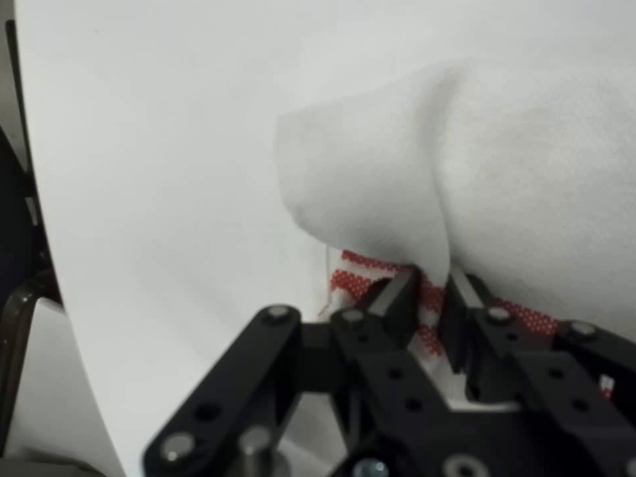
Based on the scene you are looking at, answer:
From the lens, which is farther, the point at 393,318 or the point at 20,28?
the point at 20,28

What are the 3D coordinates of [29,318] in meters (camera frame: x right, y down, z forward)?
(-0.279, 0.078, 0.480)

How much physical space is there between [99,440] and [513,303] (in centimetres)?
50.3

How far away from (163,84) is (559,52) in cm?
14.9

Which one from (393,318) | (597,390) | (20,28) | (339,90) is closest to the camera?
(597,390)

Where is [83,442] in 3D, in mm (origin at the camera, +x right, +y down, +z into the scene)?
(-252, 220, 531)

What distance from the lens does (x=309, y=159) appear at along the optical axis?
0.531ft

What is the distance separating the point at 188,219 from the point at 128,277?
0.051 metres

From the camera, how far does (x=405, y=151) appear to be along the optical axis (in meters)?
0.147

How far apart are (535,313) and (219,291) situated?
0.132m

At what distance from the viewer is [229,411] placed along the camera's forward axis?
0.297 feet

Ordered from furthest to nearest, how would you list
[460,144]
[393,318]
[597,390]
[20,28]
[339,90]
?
[20,28]
[339,90]
[460,144]
[393,318]
[597,390]

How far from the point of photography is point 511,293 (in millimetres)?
158

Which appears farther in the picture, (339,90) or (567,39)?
(339,90)

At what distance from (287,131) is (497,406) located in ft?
0.352

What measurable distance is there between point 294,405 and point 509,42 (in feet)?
0.411

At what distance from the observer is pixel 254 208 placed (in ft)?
0.665

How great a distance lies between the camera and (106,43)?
21.0 centimetres

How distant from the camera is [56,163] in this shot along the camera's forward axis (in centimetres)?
24.1

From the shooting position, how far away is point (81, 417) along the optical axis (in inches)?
20.44

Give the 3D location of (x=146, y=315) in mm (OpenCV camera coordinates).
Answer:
(-85, 38, 244)

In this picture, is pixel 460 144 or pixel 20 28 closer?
pixel 460 144

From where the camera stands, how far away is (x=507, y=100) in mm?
140
